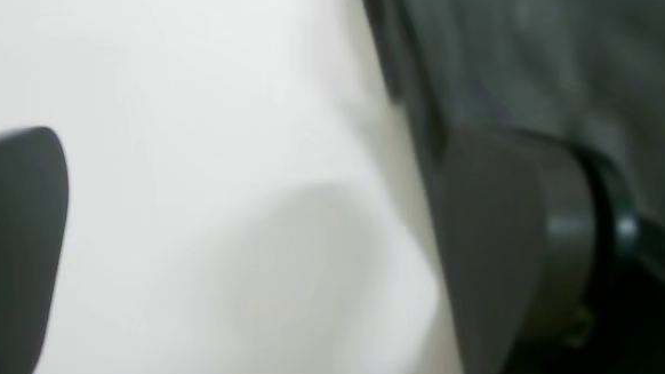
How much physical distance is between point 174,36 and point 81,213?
0.181 feet

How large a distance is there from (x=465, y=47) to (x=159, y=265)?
9.2 centimetres

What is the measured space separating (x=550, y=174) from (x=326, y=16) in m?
0.09

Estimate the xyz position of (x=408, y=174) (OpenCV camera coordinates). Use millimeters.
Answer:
(17, -3, 142)

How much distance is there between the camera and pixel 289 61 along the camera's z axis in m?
0.15

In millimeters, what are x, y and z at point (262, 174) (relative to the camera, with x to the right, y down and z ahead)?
(-18, -3, 151)

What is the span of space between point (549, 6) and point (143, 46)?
0.10m

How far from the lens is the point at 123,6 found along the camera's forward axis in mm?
163

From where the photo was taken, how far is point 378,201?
0.470 feet

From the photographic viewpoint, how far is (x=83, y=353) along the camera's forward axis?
16.6 centimetres

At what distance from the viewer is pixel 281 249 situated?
150 millimetres

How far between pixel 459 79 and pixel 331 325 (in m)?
0.06

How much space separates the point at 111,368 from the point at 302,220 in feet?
0.23

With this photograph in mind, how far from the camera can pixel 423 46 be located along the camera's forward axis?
14.2cm

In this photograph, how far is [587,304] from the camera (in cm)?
7.7

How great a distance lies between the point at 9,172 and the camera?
84mm

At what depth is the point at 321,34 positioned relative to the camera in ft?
0.48

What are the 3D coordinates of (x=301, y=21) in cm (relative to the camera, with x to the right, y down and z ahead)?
(-0.8, -3.9, 14.9)
